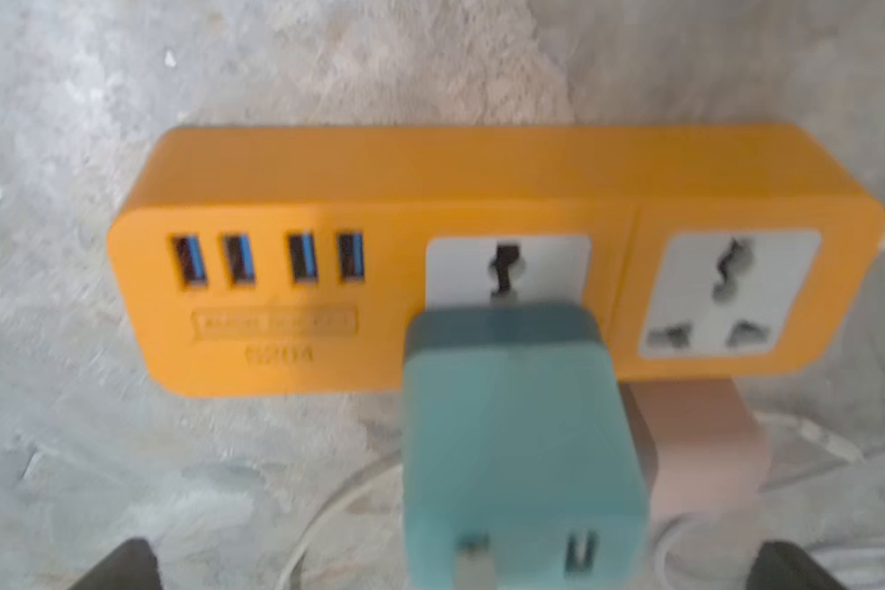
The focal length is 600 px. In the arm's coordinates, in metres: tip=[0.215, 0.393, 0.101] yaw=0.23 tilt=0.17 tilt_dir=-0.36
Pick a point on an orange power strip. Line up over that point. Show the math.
Orange power strip: pixel (494, 258)
Spot straight below the gripper: (456, 567)
Gap right in the picture ≈ 0.014 m
Gap up in the picture ≈ 0.020 m
Picture right, in the arm's axes = (cos(yaw), sin(yaw)) = (cos(0.23), sin(0.23)) = (0.974, 0.228)
Picture up, in the arm's axes = (-sin(yaw), cos(yaw)) = (-0.228, 0.974)
Move = gap right × picture right + gap up × picture up = 0.014 × (0.974, 0.228) + 0.020 × (-0.228, 0.974) = (0.009, 0.023) m
Goal = tip + move = (0.215, 0.393) + (0.009, 0.023) = (0.224, 0.416) m
Length of the move = √(0.009² + 0.023²) = 0.025 m
Already lined up (within 0.02 m)? 0.025 ≥ 0.02, so no
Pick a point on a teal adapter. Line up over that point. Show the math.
Teal adapter: pixel (518, 444)
Spot straight below the gripper: (456, 567)
Gap right in the picture ≈ 0.012 m
Gap up in the picture ≈ 0.008 m
Picture right, in the arm's axes = (cos(yaw), sin(yaw)) = (cos(0.23), sin(0.23)) = (0.974, 0.228)
Picture up, in the arm's axes = (-sin(yaw), cos(yaw)) = (-0.228, 0.974)
Move = gap right × picture right + gap up × picture up = 0.012 × (0.974, 0.228) + 0.008 × (-0.228, 0.974) = (0.010, 0.011) m
Goal = tip + move = (0.215, 0.393) + (0.010, 0.011) = (0.225, 0.404) m
Length of the move = √(0.010² + 0.011²) = 0.015 m
Already lined up (within 0.02 m)? 0.015 < 0.02, so yes
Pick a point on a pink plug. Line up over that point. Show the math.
Pink plug: pixel (705, 444)
Spot straight below the gripper: (456, 567)
Gap right in the picture ≈ 0.064 m
Gap up in the picture ≈ -0.024 m (as if seen from straight overhead; perspective puts the point's pixel above the landing spot)
Picture right, in the arm's axes = (cos(yaw), sin(yaw)) = (cos(0.23), sin(0.23)) = (0.974, 0.228)
Picture up, in the arm's axes = (-sin(yaw), cos(yaw)) = (-0.228, 0.974)
Move = gap right × picture right + gap up × picture up = 0.064 × (0.974, 0.228) + (-0.024) × (-0.228, 0.974) = (0.068, -0.009) m
Goal = tip + move = (0.215, 0.393) + (0.068, -0.009) = (0.283, 0.384) m
Length of the move = √(0.068² + (-0.009)²) = 0.069 m
Already lined up (within 0.02 m)? 0.069 ≥ 0.02, so no
